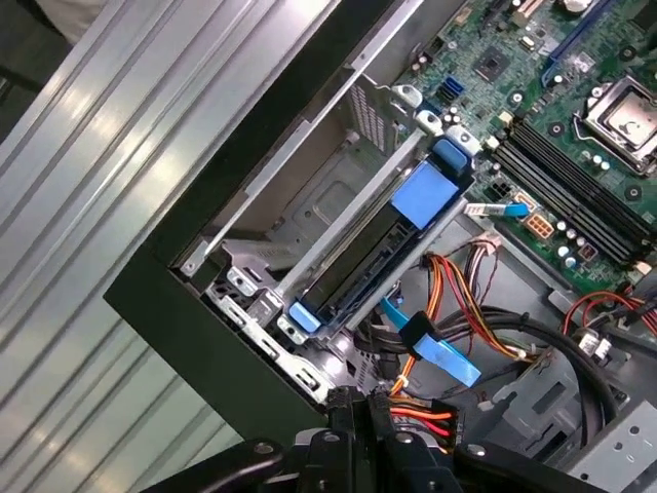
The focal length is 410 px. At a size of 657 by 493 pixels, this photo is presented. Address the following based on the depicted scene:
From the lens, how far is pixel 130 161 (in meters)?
0.392

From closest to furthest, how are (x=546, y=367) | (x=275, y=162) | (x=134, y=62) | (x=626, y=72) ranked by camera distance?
(x=275, y=162) → (x=546, y=367) → (x=626, y=72) → (x=134, y=62)

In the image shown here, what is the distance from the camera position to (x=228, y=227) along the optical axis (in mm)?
201

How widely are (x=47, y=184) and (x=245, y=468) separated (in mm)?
421

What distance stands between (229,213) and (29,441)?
40.1 centimetres

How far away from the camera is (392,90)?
197 millimetres

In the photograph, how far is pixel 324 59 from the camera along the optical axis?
0.607 ft

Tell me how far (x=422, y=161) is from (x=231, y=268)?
4.33 inches

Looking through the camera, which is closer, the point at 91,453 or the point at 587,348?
the point at 587,348

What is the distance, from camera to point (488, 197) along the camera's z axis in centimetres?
32.7

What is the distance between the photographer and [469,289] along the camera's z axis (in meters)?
0.294

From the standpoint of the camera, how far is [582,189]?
1.023 feet

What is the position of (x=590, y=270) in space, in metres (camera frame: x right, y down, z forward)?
(0.207, 0.015, 0.317)

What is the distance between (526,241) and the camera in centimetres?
32.6

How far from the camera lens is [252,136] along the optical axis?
0.191 m

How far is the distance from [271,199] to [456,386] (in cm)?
21.6

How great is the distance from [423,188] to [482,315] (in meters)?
0.132

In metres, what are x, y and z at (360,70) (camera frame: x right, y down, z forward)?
(0.015, -0.085, 0.189)

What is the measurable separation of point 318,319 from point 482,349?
0.194 metres

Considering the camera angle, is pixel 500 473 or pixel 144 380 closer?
pixel 500 473

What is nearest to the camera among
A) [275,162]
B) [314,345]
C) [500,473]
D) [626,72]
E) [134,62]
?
[500,473]

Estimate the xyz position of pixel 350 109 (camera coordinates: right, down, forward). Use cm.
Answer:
(1.6, -9.9, 28.3)

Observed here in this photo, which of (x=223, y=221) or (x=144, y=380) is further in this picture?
(x=144, y=380)
